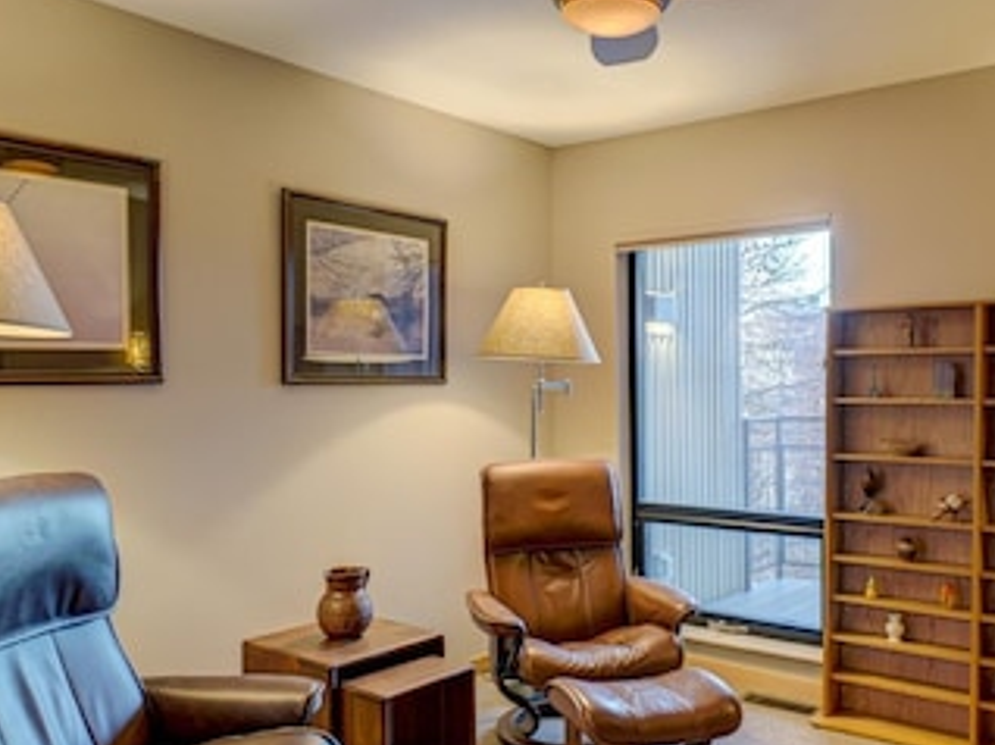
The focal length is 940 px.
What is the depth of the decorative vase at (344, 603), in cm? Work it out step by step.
Opposite edges: (344, 565), (344, 641)
Actual size ≈ 24.8 cm
Size in the image = 641 − 565 = 76 px
Depth = focal length × actual size ÷ size in the image = 940 × 24.8 ÷ 76 = 306.7 cm
